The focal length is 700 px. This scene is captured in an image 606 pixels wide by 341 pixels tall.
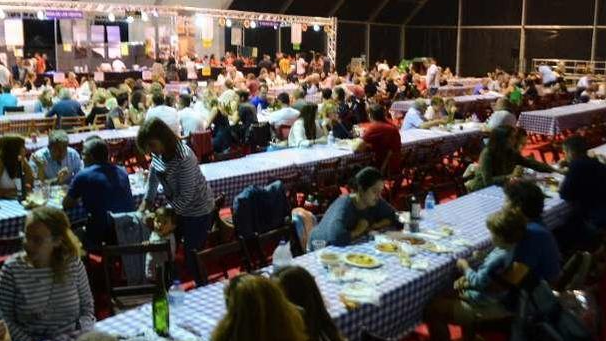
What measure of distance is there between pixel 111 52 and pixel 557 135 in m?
13.3

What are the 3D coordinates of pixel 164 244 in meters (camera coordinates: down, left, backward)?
(0.44, 0.82, -4.11)

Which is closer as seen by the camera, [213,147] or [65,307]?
[65,307]

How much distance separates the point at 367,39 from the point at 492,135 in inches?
884

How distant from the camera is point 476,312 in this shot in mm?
4122

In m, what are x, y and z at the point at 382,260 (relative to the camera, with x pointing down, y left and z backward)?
(0.55, -0.48, -4.30)

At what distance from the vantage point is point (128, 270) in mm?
4840

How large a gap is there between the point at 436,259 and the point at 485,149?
2.81 metres

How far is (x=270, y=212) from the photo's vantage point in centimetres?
551

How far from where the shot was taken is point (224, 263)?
4808 millimetres

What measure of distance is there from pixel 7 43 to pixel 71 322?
1587 centimetres

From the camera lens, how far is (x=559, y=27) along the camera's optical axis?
2596 cm

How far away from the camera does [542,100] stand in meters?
16.7

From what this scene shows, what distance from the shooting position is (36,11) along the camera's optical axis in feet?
49.8

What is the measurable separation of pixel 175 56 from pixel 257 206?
17.3 m

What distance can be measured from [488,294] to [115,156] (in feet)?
20.3

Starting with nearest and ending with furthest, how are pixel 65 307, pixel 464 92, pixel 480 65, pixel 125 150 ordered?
pixel 65 307 < pixel 125 150 < pixel 464 92 < pixel 480 65

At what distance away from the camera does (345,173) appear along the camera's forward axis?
7479mm

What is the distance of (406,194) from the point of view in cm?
873

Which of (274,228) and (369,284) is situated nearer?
(369,284)

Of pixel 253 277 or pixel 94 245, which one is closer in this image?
pixel 253 277

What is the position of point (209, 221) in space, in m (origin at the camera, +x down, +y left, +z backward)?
(0.39, 0.72, -5.35)

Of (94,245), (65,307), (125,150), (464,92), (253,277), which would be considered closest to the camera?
(253,277)
